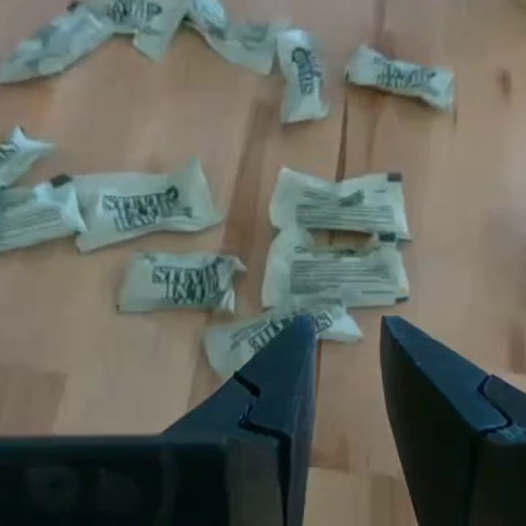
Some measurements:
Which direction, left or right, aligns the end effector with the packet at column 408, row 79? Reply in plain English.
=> The lateral correction needed for the packet at column 408, row 79 is to the right.
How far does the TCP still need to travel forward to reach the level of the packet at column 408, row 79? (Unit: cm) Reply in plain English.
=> To be level with the packet at column 408, row 79, the gripper must still advance 15.0 cm.
